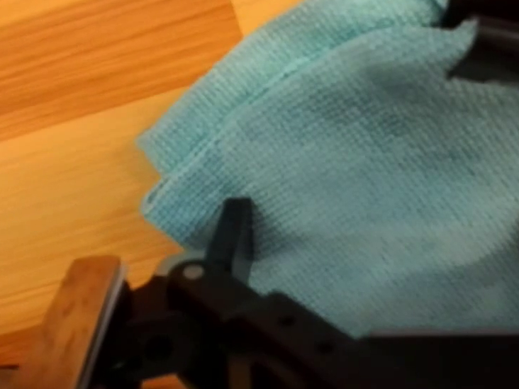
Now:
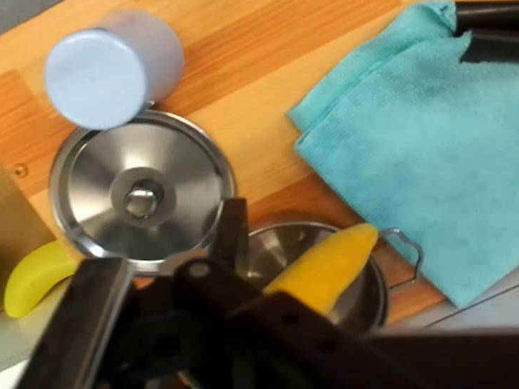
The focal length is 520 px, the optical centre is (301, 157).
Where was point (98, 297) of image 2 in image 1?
on the gripper
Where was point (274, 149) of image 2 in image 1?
[13, 262]
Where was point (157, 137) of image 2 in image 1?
out of view
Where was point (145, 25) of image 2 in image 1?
out of view
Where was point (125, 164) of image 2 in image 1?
out of view
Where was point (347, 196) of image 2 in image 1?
hidden
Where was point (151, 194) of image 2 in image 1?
out of view
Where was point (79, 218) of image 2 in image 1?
out of view
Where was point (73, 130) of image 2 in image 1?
out of view
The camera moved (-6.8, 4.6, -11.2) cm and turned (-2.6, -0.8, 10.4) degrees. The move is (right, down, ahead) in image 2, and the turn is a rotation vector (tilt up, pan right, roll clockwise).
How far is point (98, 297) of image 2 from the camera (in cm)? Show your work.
Match in image 1: it moves with the camera, so can't triangulate
Depth by eye ≈ 10.2 cm
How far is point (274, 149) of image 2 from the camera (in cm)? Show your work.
Match in image 1: (13, 262)
Lens distortion: small
Without the rotation = (13, 262) rotated by (2.6, 0.8, -10.4) degrees = (46, 286)
Shift in x = 46 - 274 = -228 px
Pixels from centre = 46 - 301 = -255 px
Depth = (focal length × move right - pixels from centre × move ahead) / shift = (520 × (-6.8) - (-255) × (-11.2)) / (-228) = (-3536 - 2856) / (-228) = -6392 / (-228) = 28.0 cm
